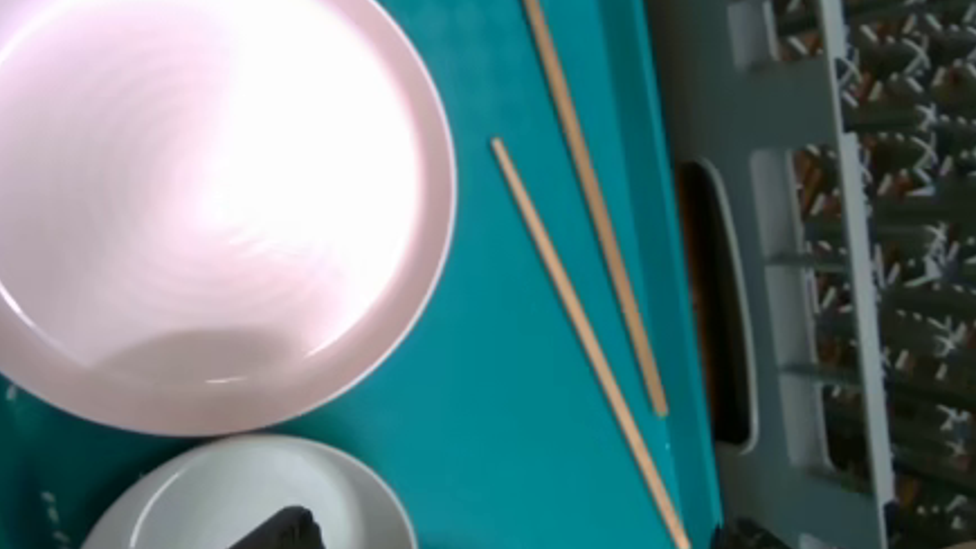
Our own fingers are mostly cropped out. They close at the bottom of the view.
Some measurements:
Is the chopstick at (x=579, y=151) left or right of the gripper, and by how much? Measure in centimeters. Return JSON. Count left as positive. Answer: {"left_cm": -2.8}
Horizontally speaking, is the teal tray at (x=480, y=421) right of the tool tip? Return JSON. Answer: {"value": false}
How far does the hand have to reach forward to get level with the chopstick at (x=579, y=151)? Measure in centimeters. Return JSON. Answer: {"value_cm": 26.5}
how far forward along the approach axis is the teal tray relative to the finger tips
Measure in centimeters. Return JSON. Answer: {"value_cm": 20.5}
